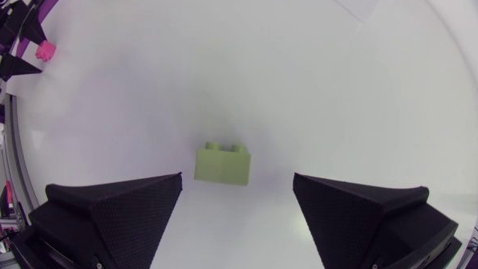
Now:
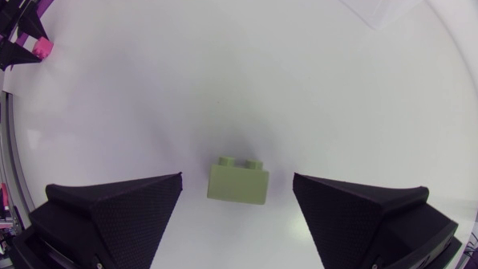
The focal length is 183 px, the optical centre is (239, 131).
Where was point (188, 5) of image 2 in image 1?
[182, 7]
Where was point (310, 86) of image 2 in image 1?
[297, 78]
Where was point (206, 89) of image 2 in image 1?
[198, 83]
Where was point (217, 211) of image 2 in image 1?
[209, 198]
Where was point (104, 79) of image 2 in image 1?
[105, 77]
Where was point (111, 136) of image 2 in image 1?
[112, 130]
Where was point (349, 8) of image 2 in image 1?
[338, 3]
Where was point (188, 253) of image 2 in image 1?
[182, 241]
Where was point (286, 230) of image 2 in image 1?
[277, 218]
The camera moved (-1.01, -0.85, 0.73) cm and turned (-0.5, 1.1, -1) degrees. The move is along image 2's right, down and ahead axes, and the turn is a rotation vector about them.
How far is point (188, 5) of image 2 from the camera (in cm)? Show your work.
In image 1: (182, 7)
Lens distortion: too large to triangulate
Depth ≈ 14.3 cm
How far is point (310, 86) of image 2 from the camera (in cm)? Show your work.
In image 1: (297, 78)
Lens distortion: too large to triangulate
Depth ≈ 13.2 cm
